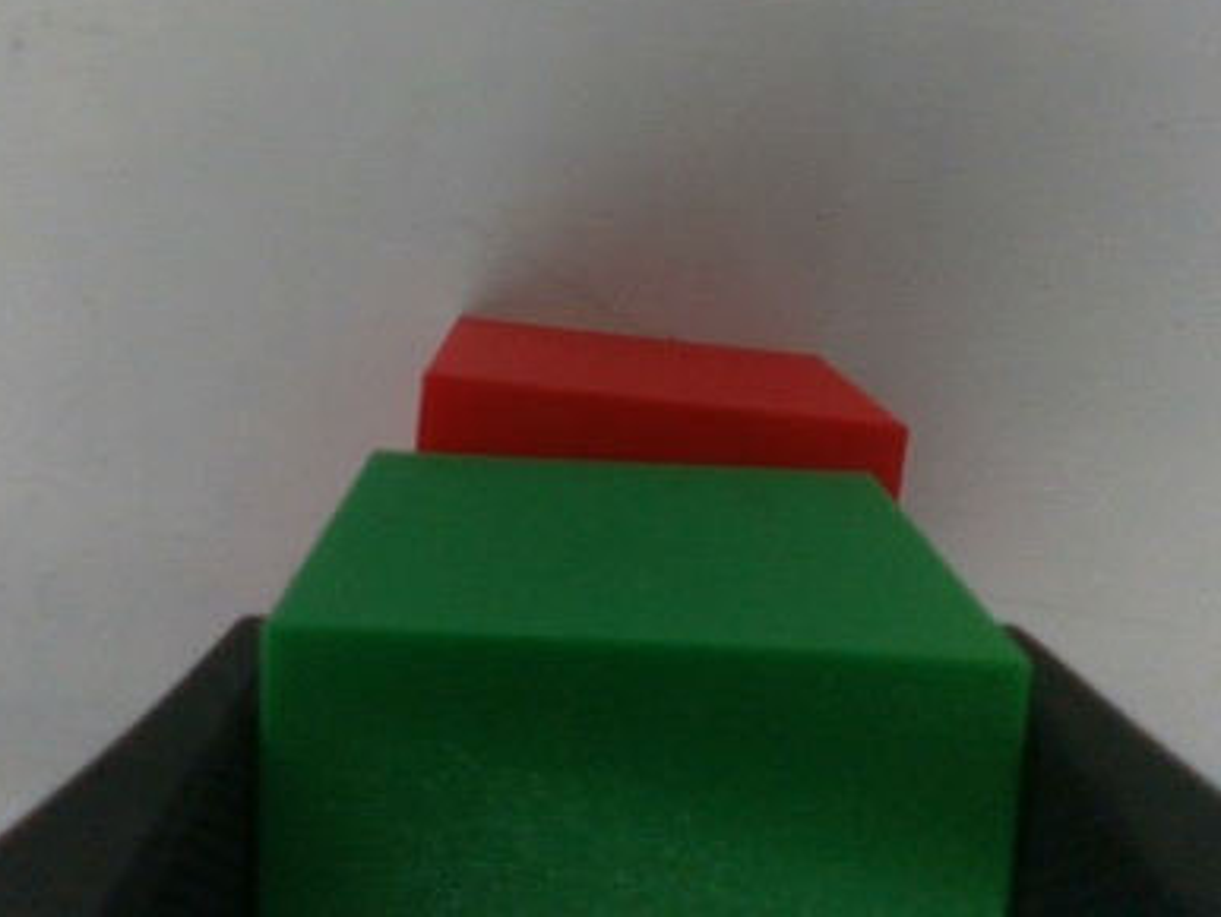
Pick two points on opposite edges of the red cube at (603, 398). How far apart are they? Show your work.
Real size ≈ 5.7 cm
Opposite edges: (425, 381), (907, 429)
Size in the image = √((907 - 425)² + (429 - 381)²) = 484 px
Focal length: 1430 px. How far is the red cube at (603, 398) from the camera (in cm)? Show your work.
Depth = focal length × real size / size in the image = 1430 × 5.7 / 484 = 16.8 cm
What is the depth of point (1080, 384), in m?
0.194
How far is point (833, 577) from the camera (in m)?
0.116
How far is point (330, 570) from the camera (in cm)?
10.9
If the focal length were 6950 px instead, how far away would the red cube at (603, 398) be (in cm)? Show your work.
Depth = focal length × real size / size in the image = 6950 × 5.7 / 484 = 81.8 cm
